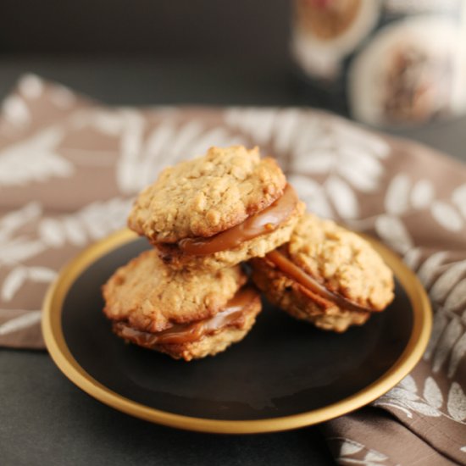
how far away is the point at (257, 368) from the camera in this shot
0.419 m
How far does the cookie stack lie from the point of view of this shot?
0.395 m
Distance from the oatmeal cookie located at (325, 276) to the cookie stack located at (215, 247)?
0.055 m
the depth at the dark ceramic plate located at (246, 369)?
0.418 m
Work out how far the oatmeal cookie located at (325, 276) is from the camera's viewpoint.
0.422 m
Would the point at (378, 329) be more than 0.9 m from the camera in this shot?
no
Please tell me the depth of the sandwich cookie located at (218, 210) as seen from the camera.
0.395 m
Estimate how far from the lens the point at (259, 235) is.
0.399 m
